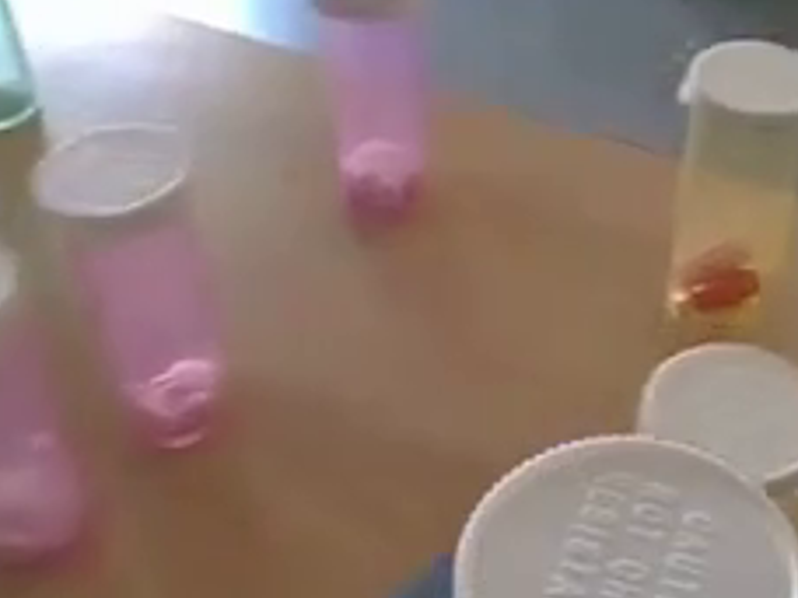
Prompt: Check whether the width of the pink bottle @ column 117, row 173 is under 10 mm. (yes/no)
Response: No

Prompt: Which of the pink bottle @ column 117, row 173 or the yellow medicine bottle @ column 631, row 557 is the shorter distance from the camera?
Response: The yellow medicine bottle

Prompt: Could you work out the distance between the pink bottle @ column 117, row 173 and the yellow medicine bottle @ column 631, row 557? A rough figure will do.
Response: 14 cm

